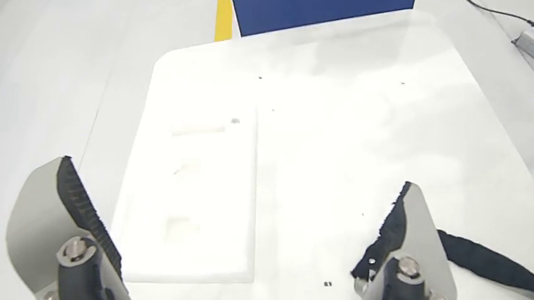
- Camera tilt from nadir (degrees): 37°
